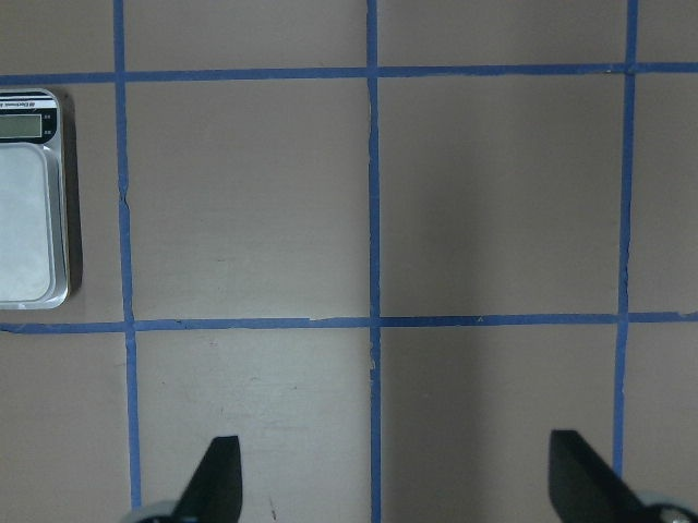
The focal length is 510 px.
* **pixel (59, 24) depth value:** 479 mm
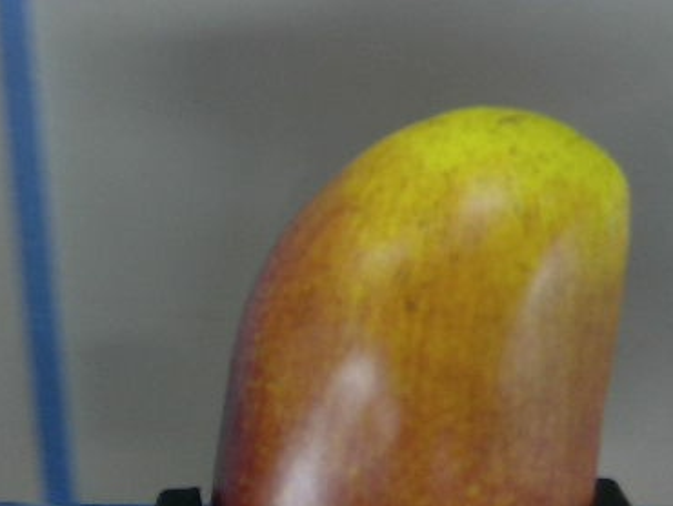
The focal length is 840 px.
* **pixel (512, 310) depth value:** 128 mm
